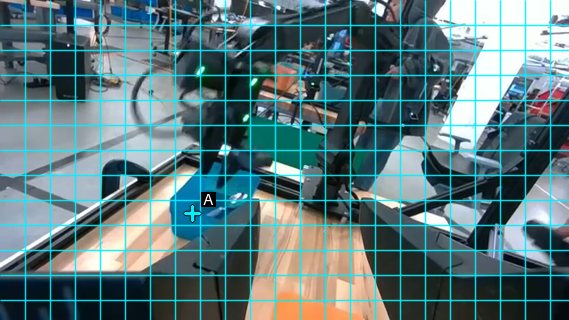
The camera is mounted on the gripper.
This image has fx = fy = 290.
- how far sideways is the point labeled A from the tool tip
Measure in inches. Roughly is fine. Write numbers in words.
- six inches left
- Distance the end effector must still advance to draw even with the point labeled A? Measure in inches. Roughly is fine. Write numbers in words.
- twelve inches
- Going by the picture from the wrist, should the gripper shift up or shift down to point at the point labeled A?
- down
